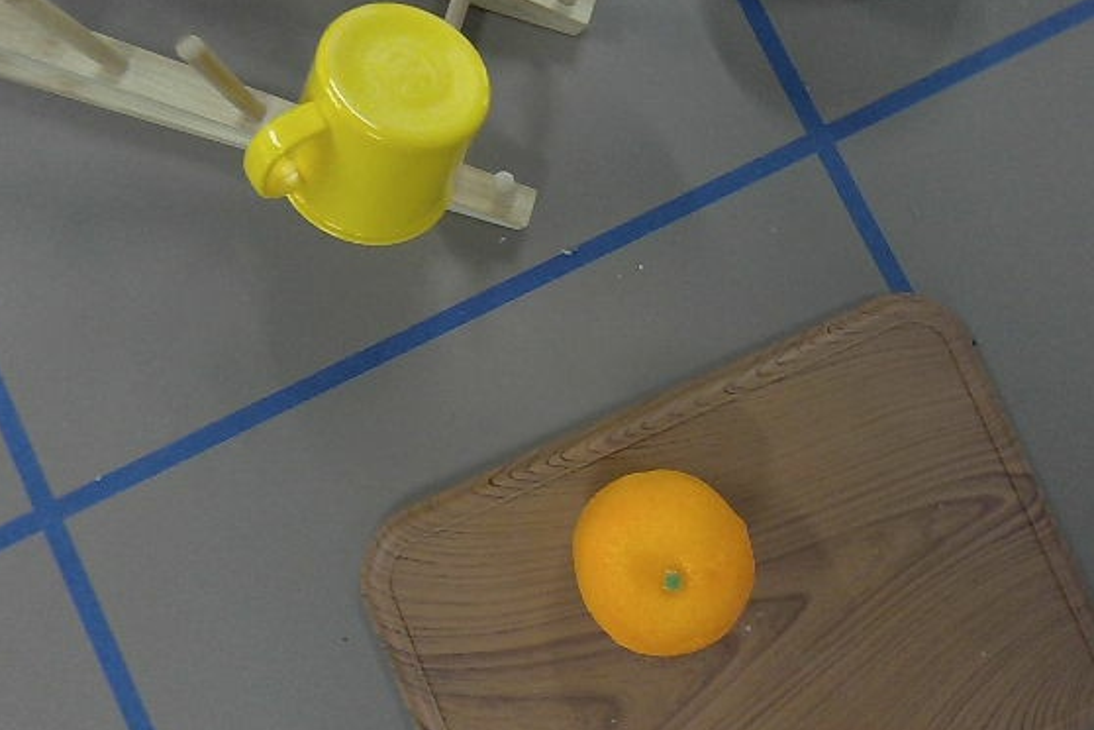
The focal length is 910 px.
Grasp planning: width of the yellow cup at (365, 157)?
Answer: Approx. 2.3 in.
